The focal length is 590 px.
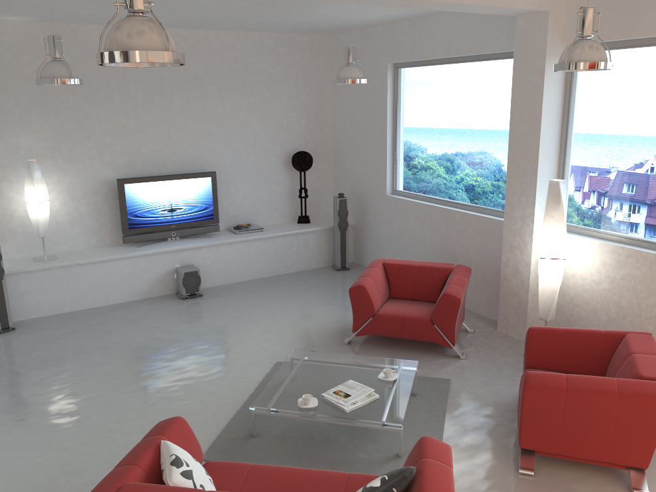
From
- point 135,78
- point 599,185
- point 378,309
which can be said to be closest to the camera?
point 599,185

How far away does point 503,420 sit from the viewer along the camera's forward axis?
4.75 m

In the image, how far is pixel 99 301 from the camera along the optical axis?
755cm

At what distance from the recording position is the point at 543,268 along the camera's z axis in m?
5.58

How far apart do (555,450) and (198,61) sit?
21.8ft

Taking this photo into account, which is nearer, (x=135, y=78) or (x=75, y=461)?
(x=75, y=461)

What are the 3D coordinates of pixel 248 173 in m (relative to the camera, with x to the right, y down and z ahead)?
(-1.21, -1.10, 8.88)

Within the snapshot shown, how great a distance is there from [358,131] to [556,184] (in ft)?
13.0

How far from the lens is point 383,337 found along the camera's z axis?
21.2 feet

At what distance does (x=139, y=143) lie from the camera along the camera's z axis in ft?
26.2

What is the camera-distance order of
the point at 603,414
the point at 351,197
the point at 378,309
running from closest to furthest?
the point at 603,414, the point at 378,309, the point at 351,197

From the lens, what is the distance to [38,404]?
5.12 meters

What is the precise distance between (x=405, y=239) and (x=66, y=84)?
4.68 metres

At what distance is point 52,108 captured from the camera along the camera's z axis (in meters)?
7.38

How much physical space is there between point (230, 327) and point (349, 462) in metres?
2.94

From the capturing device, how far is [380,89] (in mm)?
8214

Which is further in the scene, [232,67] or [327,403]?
[232,67]

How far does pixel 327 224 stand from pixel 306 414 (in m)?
5.10

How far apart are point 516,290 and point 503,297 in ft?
0.71

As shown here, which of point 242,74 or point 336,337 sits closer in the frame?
point 336,337

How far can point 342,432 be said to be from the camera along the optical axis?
15.1 ft

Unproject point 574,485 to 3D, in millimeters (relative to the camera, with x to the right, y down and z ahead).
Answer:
(1654, 1610, 3949)

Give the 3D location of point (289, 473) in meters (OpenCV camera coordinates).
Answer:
(-0.23, 1.35, 3.48)
